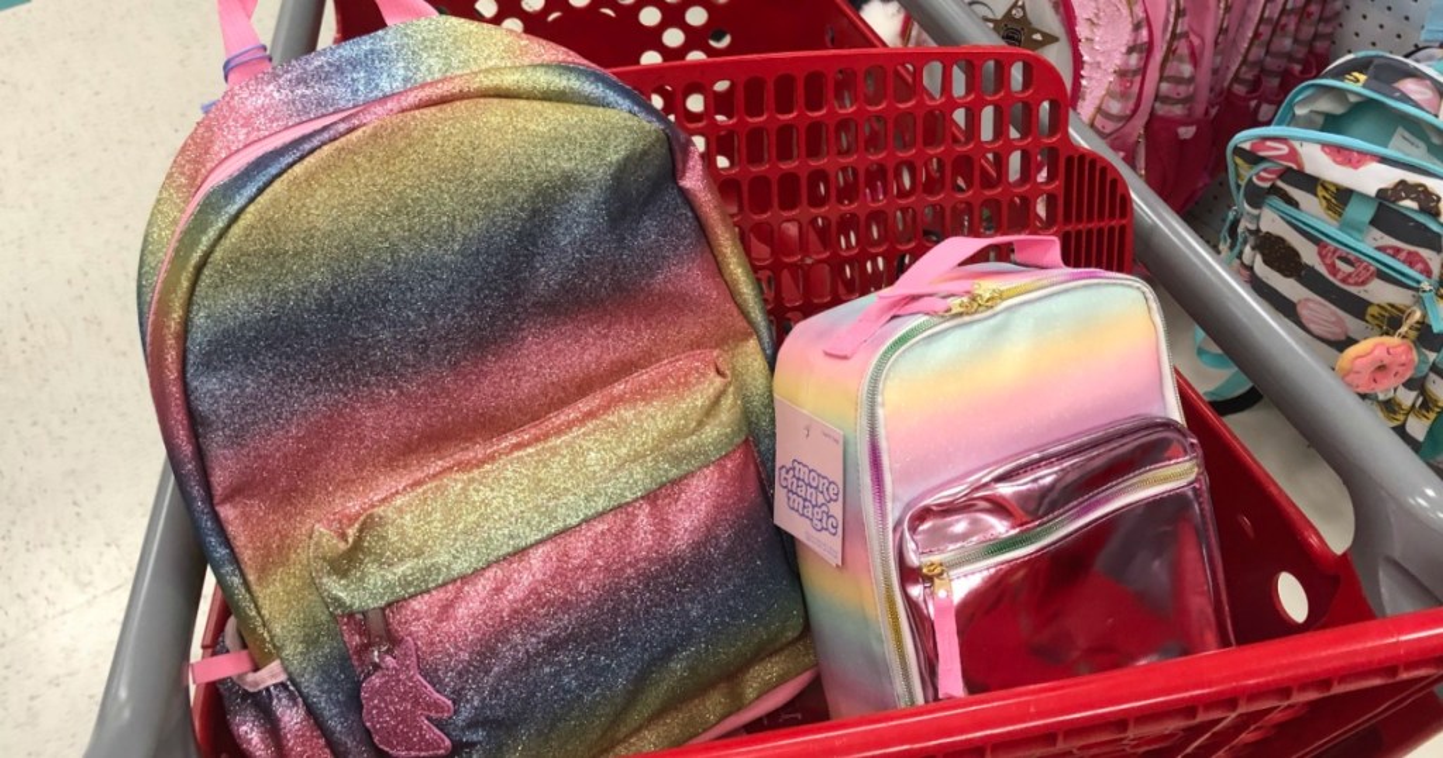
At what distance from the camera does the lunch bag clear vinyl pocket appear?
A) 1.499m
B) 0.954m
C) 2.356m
B)
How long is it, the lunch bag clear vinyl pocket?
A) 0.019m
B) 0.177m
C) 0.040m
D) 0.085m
B)
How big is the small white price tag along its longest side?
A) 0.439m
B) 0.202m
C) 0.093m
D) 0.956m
C)
